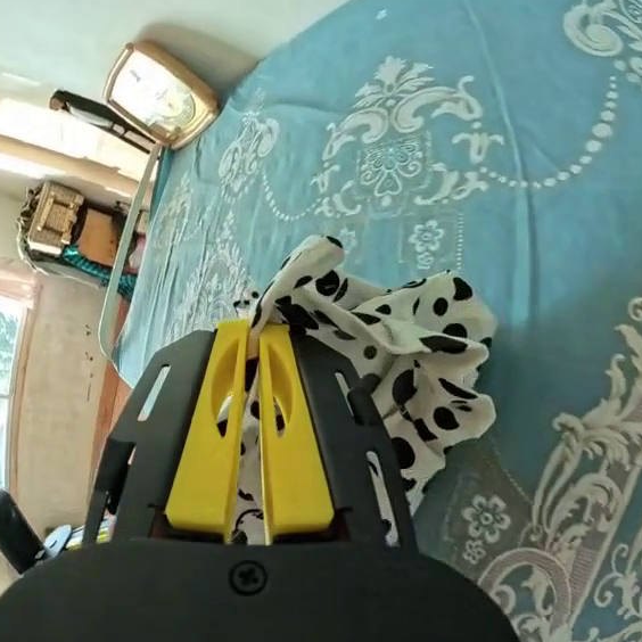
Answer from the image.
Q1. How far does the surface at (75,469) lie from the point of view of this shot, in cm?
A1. 331

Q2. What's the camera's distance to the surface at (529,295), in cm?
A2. 33

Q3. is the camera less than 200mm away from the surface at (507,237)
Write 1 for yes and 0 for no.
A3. 0

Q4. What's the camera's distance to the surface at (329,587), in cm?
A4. 4

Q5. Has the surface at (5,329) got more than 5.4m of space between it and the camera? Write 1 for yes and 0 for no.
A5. 0

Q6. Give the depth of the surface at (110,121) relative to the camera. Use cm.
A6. 138

